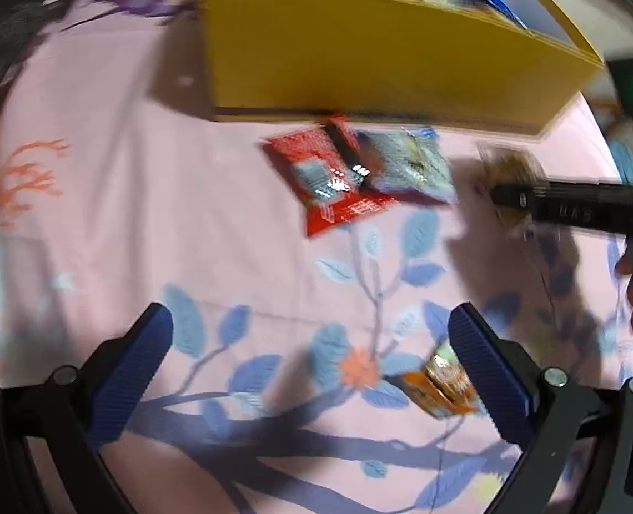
So how far away from us is the small orange packet at <443, 388> in this picture? [centimeters] -> 20.3
Does the gap between the lens and the spot at <175, 397> exceed 9 centimeters? -> yes
Could you work out the distance between the spot at <133, 191> and the spot at <175, 397>? [centimeters] -> 14.3
How far are the small orange packet at <443, 388> and the spot at <303, 379> from each other? [centimeters] -> 9.1
I wonder if the spot at <303, 379> is further away from the camera than the spot at <421, 170>. -> no
